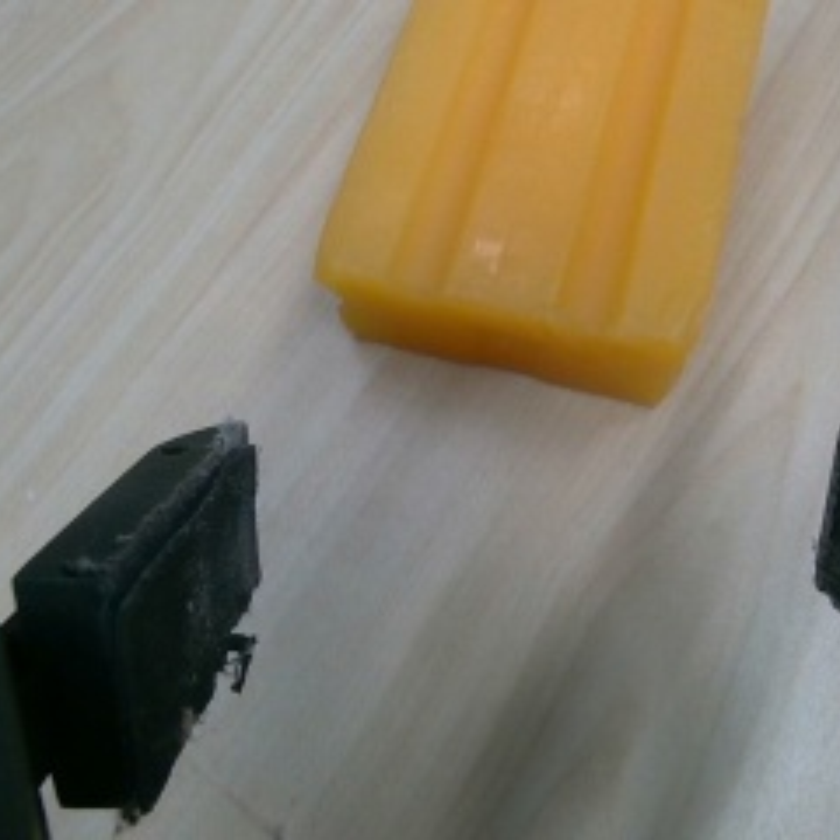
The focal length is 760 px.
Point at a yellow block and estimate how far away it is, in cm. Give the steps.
Position in the image: (526, 229)
Endpoints: (364, 126), (727, 207)
Apparent span = sqrt((727 - 364)^2 + (207 - 126)^2) = 372 px
Physical span ≈ 6.9 cm
Depth = focal length * physical span / apparent span = 760 * 6.9 / 372 = 14.1 cm
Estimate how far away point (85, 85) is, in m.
0.195
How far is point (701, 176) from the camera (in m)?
0.136
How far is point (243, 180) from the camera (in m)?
0.182
